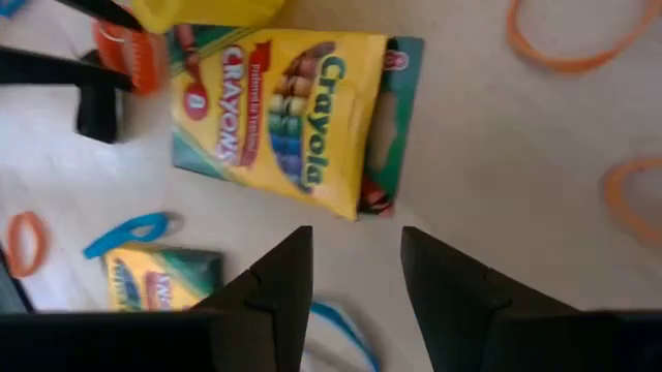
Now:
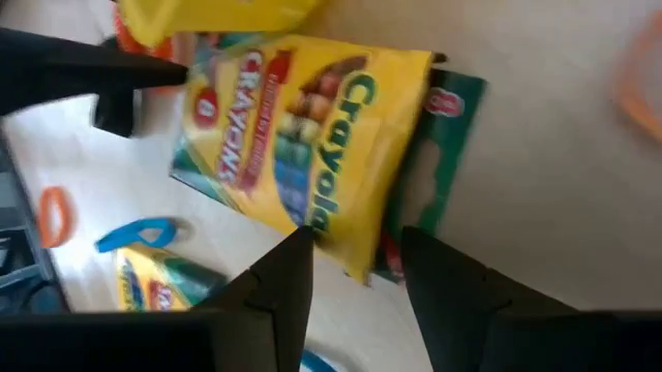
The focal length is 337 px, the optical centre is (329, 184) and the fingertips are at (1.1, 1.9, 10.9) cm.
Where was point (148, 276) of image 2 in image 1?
[144, 269]
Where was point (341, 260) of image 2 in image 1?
[332, 205]
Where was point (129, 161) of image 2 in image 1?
[116, 166]
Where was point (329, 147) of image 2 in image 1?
[315, 116]
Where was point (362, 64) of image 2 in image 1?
[331, 48]
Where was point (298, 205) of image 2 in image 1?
[295, 167]
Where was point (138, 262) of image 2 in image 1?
[131, 259]
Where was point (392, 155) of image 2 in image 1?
[366, 113]
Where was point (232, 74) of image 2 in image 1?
[216, 69]
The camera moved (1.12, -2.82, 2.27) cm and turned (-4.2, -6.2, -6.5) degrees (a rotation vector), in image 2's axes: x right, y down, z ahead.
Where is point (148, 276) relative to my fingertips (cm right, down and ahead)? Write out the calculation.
Same point in image 1: (144, 269)
Lens distortion: small
With the camera's turn undone = (144, 269) rotated by (4.2, 6.2, 6.5) degrees = (185, 222)
Parallax in y = 222 − 276 = -54 px
Pixels from centre = 222 − 184 = 38 px
Depth = (focal length × move down − pixels from centre × move ahead) / parallax = (337 × (-2.82) − 38 × 2.27) / (-54) = (-950.34 − 86.26) / (-54) = -1036.6 / (-54) = 19.2 cm
Right of the camera = (x − centre x) × depth / focal length = (148 − 329) × 19.2 / 337 = -10.3 cm
Down from the camera = (y − centre y) × depth / focal length = (276 − 184) × 19.2 / 337 = 5.2 cm
From the fingertips = (right, down, depth) − fingertips = (-10.3, 5.2, 19.2) − (1.1, 1.9, 10.9) = (-11.4, 3.3, 8.3) cm
Between the fingers? no
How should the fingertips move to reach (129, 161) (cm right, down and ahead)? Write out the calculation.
Same point in image 1: (116, 166)
Lens distortion: small
With the camera's turn undone = (116, 166) rotated by (4.2, 6.2, 6.5) degrees = (167, 122)
Parallax in y = 122 − 161 = -39 px
Pixels from centre = 122 − 184 = -62 px
Depth = (focal length × move down − pixels from centre × move ahead) / parallax = (337 × (-2.82) − (-62) × 2.27) / (-39) = (-950.34 − (-140.74)) / (-39) = -809.6 / (-39) = 20.8 cm
Right of the camera = (x − centre x) × depth / focal length = (129 − 329) × 20.8 / 337 = -12.3 cm
Down from the camera = (y − centre y) × depth / focal length = (161 − 184) × 20.8 / 337 = -1.4 cm
From the fingertips = (right, down, depth) − fingertips = (-12.3, -1.4, 20.8) − (1.1, 1.9, 10.9) = (-13.4, -3.3, 9.9) cm
Between the fingers? no
